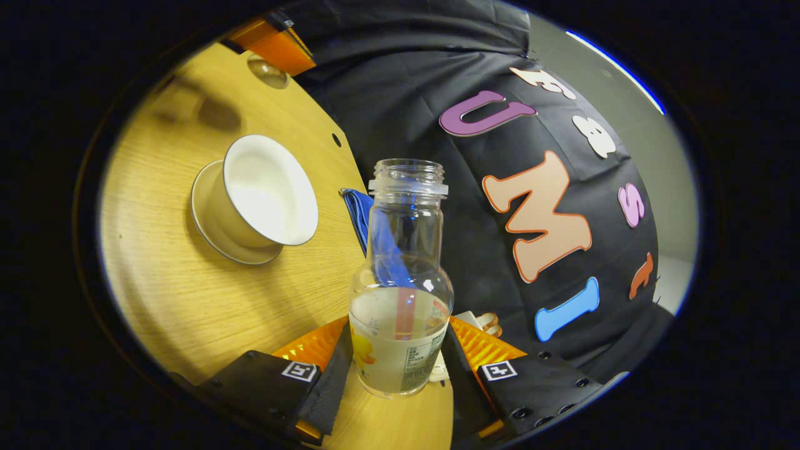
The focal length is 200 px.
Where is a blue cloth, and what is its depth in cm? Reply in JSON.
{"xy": [390, 270], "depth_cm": 9.5}
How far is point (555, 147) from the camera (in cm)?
49.8
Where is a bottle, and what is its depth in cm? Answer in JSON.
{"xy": [401, 292], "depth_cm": 9.2}
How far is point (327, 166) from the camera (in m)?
0.42
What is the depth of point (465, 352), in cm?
8.7
